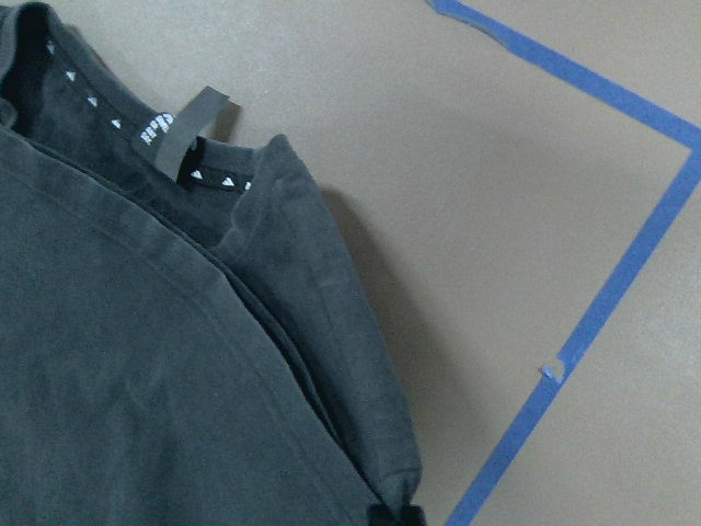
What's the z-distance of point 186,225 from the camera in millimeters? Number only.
257
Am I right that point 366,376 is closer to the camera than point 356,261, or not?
yep
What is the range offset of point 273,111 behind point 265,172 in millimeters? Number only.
38
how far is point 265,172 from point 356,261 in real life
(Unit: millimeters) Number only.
65
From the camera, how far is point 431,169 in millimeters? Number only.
251
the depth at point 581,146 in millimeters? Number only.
238
